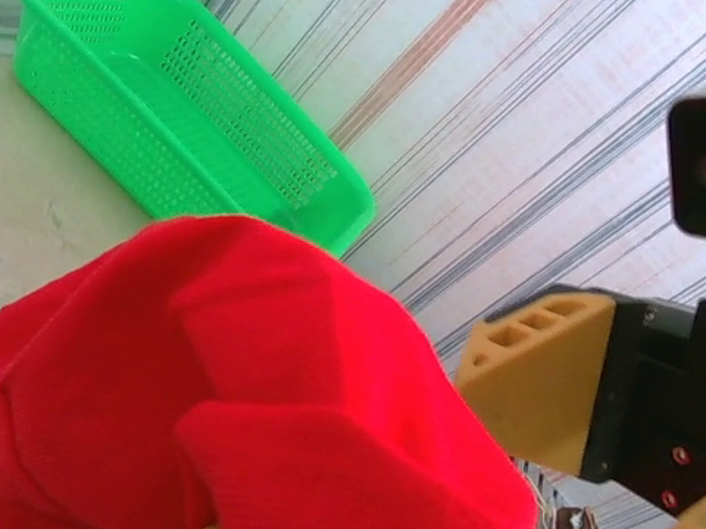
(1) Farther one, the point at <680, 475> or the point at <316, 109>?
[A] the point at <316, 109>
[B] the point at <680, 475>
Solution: [A]
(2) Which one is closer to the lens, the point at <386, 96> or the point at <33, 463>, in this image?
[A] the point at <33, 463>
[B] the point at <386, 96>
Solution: [A]
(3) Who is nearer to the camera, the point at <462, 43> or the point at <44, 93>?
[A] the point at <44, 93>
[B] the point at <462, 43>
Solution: [A]
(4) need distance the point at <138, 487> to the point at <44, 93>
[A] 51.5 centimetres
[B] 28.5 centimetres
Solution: [A]
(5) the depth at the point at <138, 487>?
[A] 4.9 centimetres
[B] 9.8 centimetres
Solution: [B]
